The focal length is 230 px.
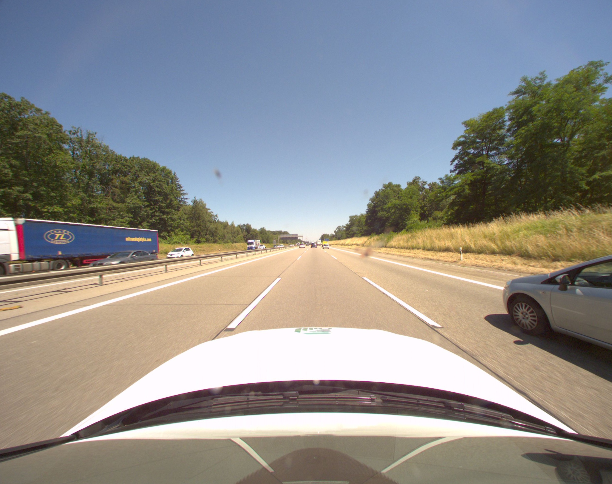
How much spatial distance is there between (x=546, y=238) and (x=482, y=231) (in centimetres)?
521

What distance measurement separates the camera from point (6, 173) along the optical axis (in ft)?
110

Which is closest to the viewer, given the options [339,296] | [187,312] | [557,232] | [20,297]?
[187,312]

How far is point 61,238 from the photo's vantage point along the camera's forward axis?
18.1 m

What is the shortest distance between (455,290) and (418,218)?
184 feet

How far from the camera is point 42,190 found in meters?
35.2

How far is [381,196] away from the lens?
78663 millimetres

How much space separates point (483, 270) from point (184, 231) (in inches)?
2973

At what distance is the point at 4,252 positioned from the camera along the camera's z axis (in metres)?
14.7

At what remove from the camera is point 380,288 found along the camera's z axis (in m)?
7.40

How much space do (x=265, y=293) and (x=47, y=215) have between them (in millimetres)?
53100

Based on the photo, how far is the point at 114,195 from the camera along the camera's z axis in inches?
2063

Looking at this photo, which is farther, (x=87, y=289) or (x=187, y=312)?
(x=87, y=289)

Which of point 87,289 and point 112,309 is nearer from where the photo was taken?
point 112,309

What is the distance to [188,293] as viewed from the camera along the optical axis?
7.15 m

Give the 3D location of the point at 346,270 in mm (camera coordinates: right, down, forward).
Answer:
(2006, 1615, 12772)

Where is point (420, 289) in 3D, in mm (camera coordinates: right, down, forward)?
(3484, 1533, 7219)

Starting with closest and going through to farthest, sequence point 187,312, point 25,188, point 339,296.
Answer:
point 187,312 → point 339,296 → point 25,188

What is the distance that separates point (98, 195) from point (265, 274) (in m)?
57.4

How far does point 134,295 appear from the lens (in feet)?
22.7

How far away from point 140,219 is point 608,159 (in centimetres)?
7629

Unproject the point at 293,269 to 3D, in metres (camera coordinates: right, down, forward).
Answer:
(-1.01, 1.67, 13.36)
